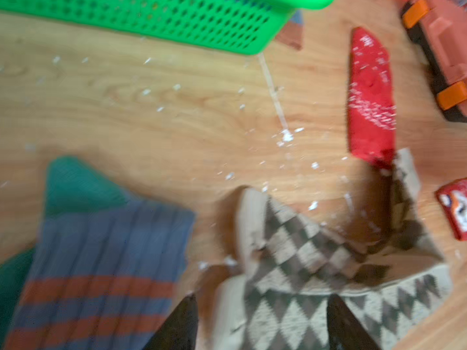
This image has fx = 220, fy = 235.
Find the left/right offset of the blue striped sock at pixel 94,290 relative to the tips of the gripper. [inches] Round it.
Left: 4 inches.

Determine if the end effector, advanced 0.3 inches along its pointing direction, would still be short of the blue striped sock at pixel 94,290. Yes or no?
Yes.

